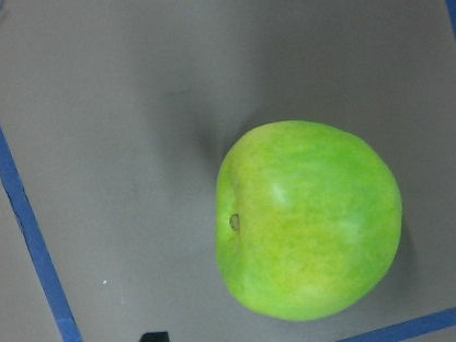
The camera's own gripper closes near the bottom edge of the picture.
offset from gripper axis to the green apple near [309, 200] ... left: 0.3 centimetres, up: 4.0 centimetres
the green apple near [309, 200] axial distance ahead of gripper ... 2.6 centimetres
